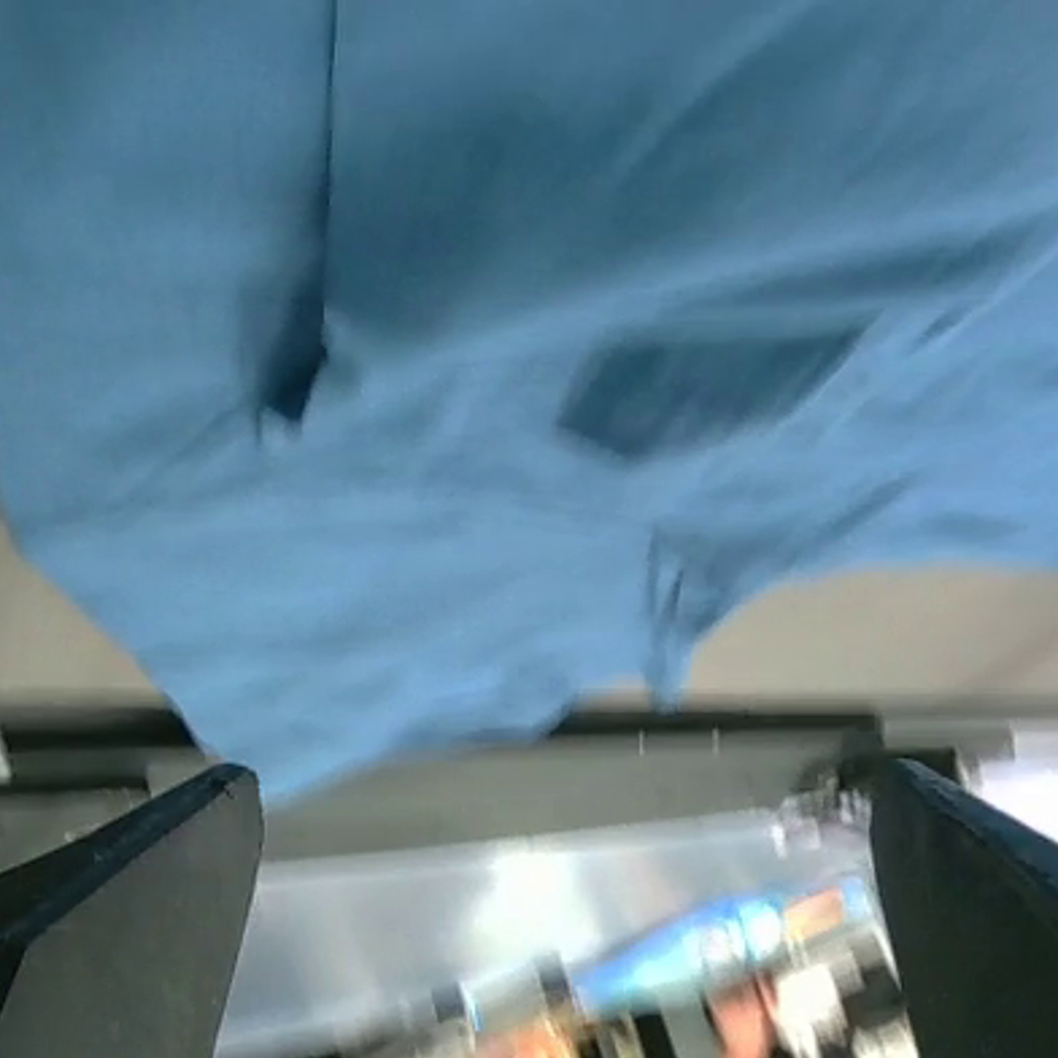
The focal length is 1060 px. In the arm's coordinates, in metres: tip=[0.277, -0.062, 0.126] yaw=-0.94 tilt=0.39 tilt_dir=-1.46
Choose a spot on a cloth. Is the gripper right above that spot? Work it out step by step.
Cloth: at (435, 349)
Spot straight below the gripper: (372, 285)
Offset right in the image ≈ 0.010 m
Offset up in the image ≈ -0.016 m
Image right, in the arm's axes = (cos(yaw), sin(yaw)) = (cos(-0.94), sin(-0.94)) = (0.590, -0.808)
Image up, in the arm's axes = (-sin(yaw), cos(yaw)) = (0.808, 0.590)
Move = offset right × image right + offset up × image up = 0.010 × (0.590, -0.808) + (-0.016) × (0.808, 0.590) = (-0.007, -0.018) m
Target = tip + move = (0.277, -0.062) + (-0.007, -0.018) = (0.270, -0.080) m
Length of the move = √((-0.007)² + (-0.018)²) = 0.019 m
Lined up (within 0.02 m)? 0.019 < 0.02, so yes
